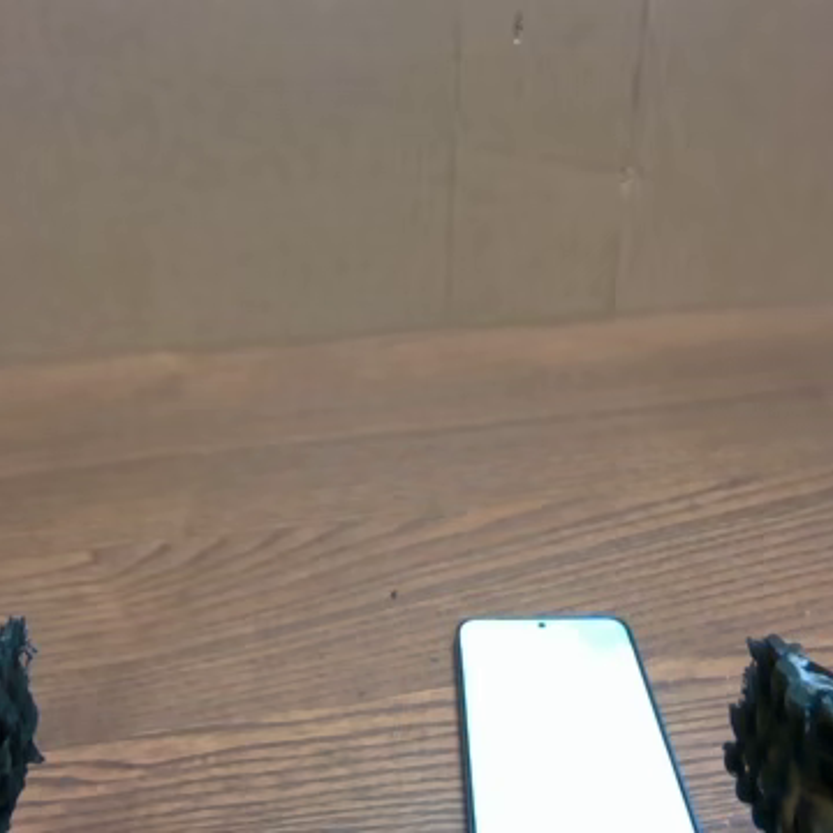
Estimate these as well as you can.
Does the end effector have to travel left to line up with the phone at 570,762?
1: Yes
2: No
2
How far ahead of your fingertips is the phone at 570,762, counting only the way the gripper faces?
1: 11.9 cm
2: 6.3 cm
1
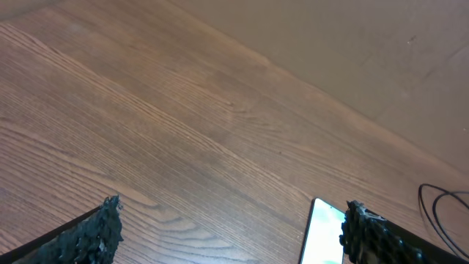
Does the end effector have to travel left to line up with the phone at 323,248?
1: Yes
2: No
2
How far ahead of your fingertips is the phone at 323,248, counting only the way the gripper faces?
1: 21.5 cm
2: 13.4 cm
3: 34.5 cm
4: 55.5 cm
1
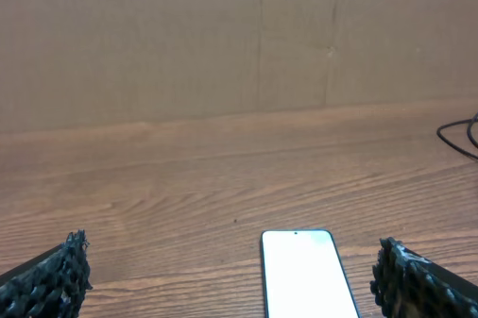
Does the end effector have to travel left to line up with the phone at 307,290?
1: No
2: Yes
1
How far ahead of your fingertips is the phone at 307,290, counting only the way the gripper faces?
1: 5.8 cm
2: 11.8 cm
2
